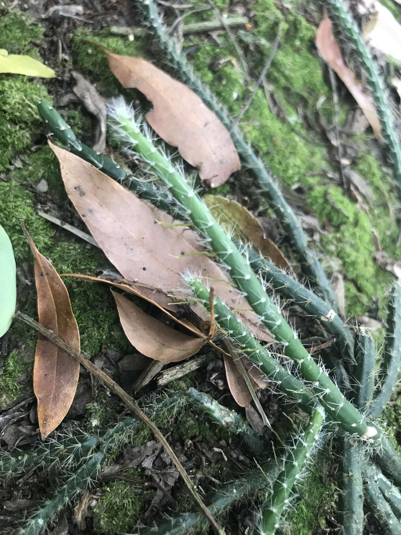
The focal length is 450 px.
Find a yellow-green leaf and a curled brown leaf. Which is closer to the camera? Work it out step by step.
Yellow-green leaf: at (244, 228), depth ≈ 22.2 cm
Curled brown leaf: at (50, 353), depth ≈ 18.7 cm
Comparison: 18.7 < 22.2
Closer to the camera: curled brown leaf
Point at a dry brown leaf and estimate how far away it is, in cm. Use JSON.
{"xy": [143, 236], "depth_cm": 19.9}
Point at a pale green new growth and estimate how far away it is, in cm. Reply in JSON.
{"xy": [240, 271], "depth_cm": 15.6}
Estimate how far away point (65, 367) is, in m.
0.187
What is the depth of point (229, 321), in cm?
16.4
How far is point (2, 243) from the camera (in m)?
0.182
